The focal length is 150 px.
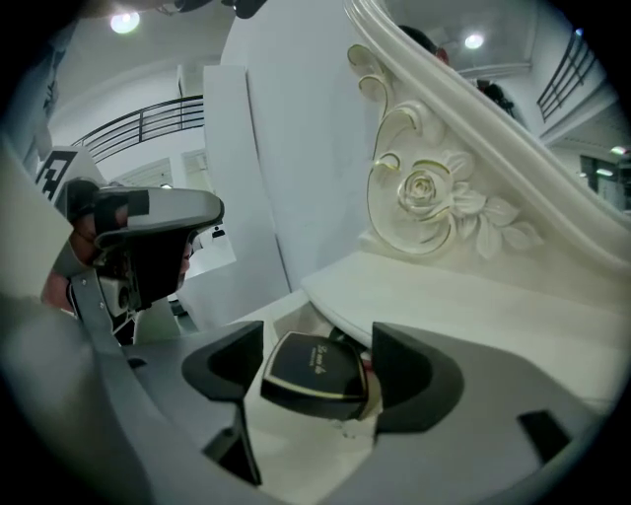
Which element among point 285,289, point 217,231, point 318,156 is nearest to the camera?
point 318,156

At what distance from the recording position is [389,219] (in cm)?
19.0

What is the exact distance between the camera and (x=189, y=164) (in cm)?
217.8

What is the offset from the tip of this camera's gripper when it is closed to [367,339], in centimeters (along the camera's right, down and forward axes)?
(5.0, 2.4, 0.4)

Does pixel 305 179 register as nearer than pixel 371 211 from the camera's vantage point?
No

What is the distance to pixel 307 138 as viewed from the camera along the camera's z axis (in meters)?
0.347

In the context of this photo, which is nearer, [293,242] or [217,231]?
[293,242]

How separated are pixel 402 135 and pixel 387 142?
22 mm

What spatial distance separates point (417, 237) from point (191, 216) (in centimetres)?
23.4

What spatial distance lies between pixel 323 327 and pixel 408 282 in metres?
0.127

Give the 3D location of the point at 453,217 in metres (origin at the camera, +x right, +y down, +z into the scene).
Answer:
(0.146, -0.034, 0.124)

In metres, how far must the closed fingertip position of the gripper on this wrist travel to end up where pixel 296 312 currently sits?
0.075

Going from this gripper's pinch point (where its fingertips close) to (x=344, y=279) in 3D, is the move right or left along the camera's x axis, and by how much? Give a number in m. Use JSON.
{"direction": "right", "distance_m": 0.043}

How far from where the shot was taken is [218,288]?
65.7cm

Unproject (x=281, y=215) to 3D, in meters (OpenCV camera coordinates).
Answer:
(-0.159, -0.153, 0.659)

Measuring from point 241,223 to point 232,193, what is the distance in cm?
15.1

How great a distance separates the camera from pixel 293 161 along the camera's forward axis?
1.447 feet

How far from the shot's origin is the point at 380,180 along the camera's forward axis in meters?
0.181

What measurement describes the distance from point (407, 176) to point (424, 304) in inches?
5.28

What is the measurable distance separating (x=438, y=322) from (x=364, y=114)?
1.043 ft

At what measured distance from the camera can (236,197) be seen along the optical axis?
0.651 meters

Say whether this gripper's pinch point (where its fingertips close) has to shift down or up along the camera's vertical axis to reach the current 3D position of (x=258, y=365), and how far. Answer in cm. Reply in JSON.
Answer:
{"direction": "down", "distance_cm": 3.4}

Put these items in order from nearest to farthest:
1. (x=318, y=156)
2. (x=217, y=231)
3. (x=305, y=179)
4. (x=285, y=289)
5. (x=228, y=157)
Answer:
(x=318, y=156) → (x=305, y=179) → (x=228, y=157) → (x=285, y=289) → (x=217, y=231)

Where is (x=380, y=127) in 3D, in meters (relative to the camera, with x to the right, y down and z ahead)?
(0.080, -0.153, 0.148)

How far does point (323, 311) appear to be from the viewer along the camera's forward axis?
147mm

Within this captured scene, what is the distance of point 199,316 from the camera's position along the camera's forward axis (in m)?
0.607
